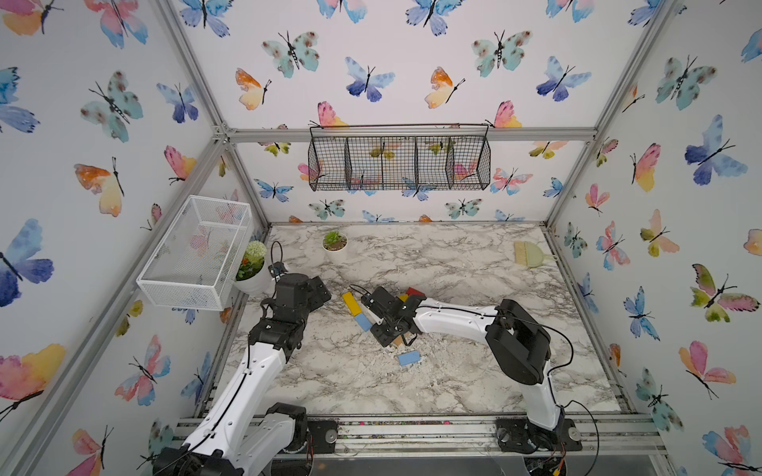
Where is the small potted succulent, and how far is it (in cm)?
(334, 243), 105.6 cm
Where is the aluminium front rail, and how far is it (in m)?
(642, 434), 0.768 m
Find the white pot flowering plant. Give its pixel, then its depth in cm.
(253, 274), 95.9 cm
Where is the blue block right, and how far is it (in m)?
(411, 357), 0.880 m
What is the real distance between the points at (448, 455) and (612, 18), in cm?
116.3
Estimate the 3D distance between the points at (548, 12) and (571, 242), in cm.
74.9
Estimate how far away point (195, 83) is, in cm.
81.5
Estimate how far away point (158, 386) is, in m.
0.71
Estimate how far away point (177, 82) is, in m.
0.79
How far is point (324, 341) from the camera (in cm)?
91.6
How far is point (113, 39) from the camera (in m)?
0.62
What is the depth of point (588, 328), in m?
0.97
